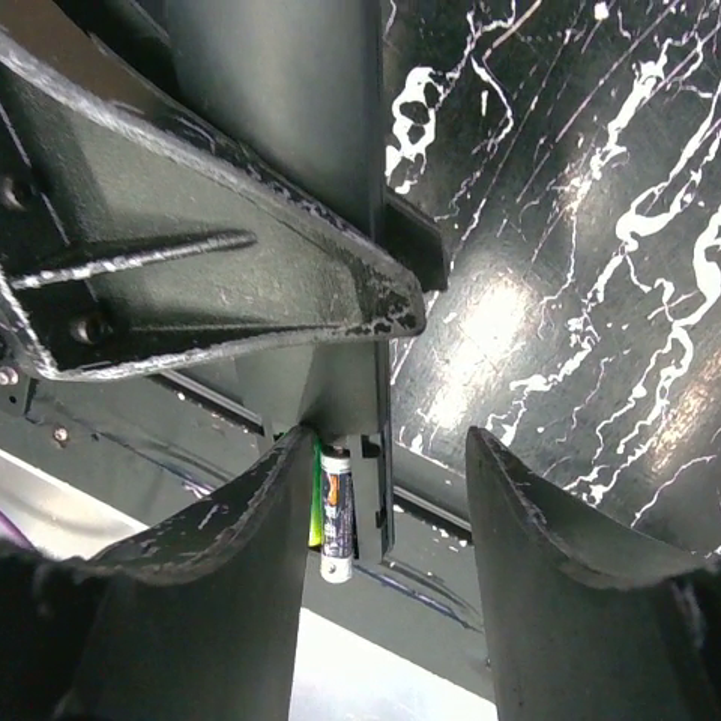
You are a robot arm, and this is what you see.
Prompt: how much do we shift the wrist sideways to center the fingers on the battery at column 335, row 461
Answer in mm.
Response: left by 15mm

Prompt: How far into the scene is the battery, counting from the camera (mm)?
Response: 154mm

